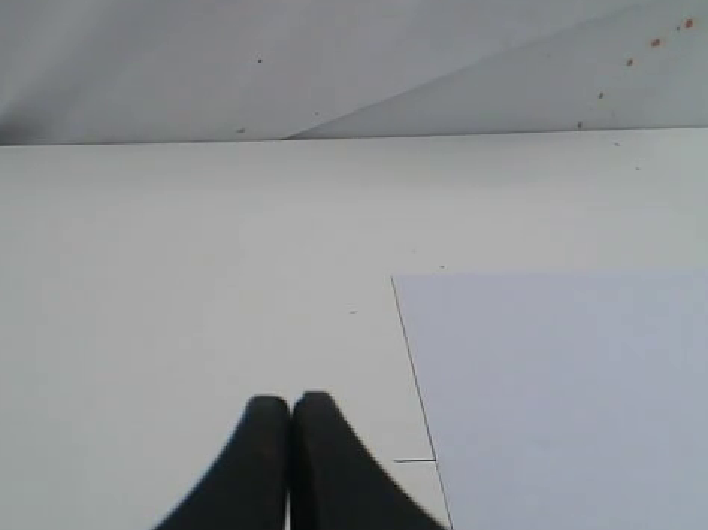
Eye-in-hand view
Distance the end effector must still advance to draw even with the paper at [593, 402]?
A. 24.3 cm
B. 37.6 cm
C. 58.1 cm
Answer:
A
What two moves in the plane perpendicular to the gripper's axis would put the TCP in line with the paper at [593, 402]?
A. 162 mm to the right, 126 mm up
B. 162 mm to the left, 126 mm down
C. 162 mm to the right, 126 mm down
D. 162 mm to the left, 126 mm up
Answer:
C
